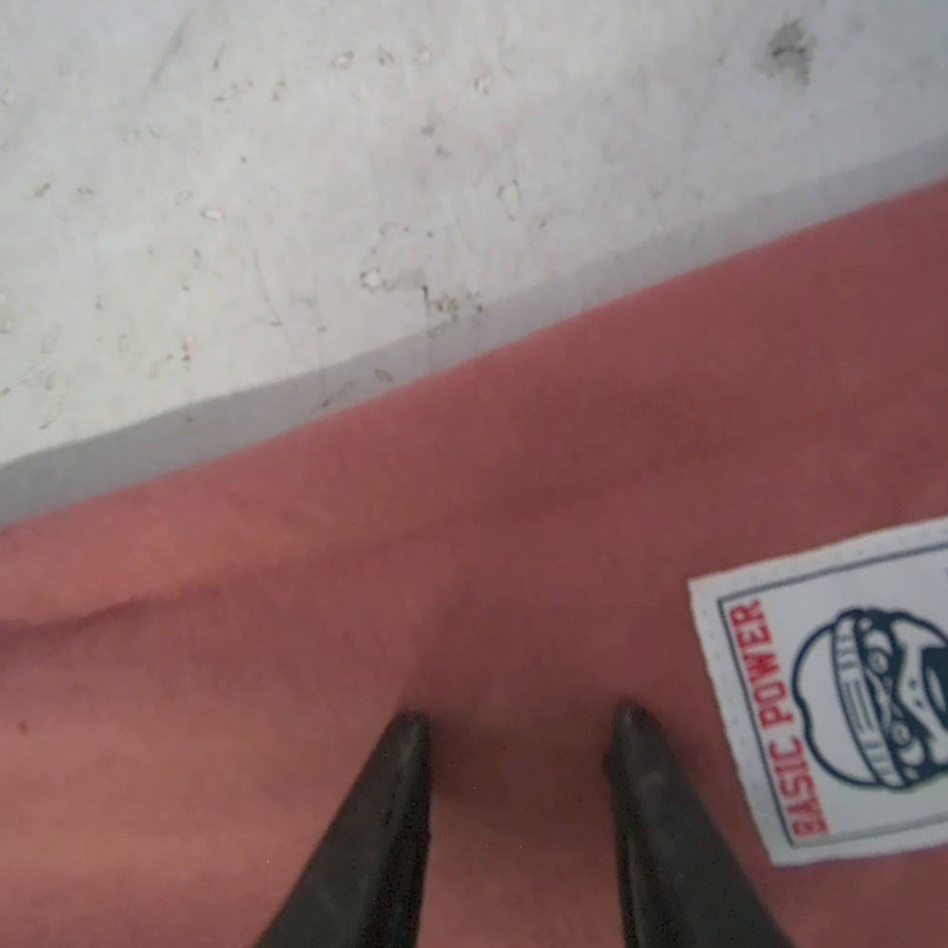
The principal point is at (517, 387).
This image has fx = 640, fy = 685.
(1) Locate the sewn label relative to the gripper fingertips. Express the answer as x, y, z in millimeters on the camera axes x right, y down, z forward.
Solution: [49, -18, -10]
